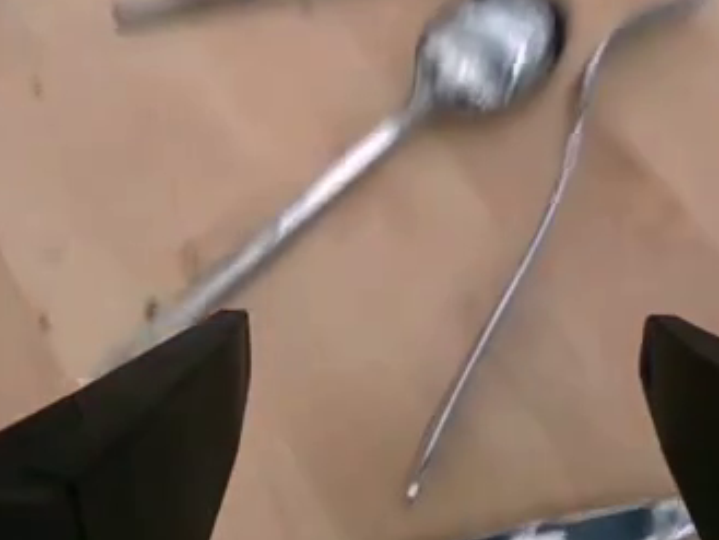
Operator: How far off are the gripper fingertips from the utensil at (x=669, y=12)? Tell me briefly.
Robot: Estimated at 0.178 m.
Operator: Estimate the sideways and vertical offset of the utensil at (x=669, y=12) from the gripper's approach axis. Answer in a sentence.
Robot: The gripper should go 0.087 m right and 0.037 m up.
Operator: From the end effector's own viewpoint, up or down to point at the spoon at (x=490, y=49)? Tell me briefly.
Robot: Looks like up.
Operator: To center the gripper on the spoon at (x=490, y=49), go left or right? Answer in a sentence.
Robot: The answer is right.
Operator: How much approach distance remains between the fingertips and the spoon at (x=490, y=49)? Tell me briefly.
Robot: 0.141 m forward.
